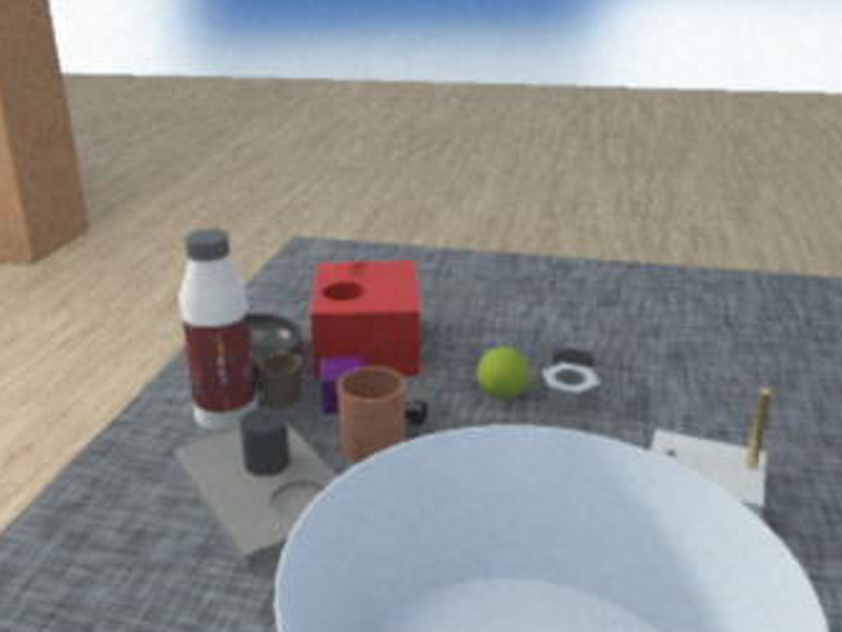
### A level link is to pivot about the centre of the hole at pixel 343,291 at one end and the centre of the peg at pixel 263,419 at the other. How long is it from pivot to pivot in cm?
18 centimeters

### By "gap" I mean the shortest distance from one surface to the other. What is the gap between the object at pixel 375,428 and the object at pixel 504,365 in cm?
8 centimeters

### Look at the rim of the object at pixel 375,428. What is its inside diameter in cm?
4 centimeters

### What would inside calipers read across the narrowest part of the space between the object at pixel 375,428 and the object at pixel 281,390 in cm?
6 centimeters

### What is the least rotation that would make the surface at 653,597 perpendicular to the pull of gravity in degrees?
80°

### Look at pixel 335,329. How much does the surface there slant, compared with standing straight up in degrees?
0°

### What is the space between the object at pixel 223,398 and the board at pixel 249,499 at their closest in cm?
2 centimeters

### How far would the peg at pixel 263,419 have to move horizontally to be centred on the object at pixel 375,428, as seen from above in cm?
8 centimeters

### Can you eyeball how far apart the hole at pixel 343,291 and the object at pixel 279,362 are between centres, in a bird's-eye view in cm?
8 centimeters

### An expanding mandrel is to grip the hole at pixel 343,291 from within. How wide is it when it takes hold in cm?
4 centimeters

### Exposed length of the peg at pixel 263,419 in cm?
3 centimeters

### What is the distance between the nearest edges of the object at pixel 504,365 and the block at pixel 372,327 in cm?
5 centimeters

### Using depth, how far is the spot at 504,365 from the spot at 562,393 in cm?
5 centimeters

